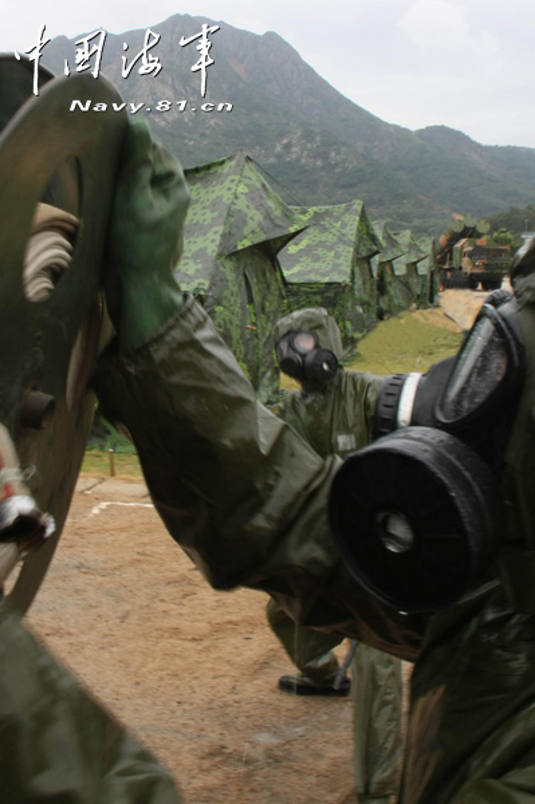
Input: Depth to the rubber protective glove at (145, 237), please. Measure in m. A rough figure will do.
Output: roughly 1.3 m
